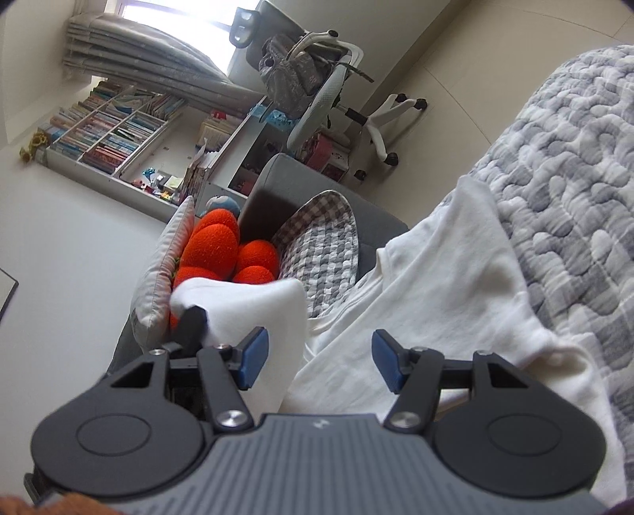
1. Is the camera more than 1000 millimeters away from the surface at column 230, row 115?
Yes.
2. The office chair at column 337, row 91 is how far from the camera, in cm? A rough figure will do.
About 111 centimeters.
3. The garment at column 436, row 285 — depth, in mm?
179 millimeters, roughly.
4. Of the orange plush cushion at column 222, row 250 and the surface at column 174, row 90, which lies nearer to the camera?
The closer one is the orange plush cushion at column 222, row 250.
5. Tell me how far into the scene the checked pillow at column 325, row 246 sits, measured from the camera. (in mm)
I'd estimate 623 millimeters.
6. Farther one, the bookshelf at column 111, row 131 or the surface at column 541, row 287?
I'd go with the bookshelf at column 111, row 131.
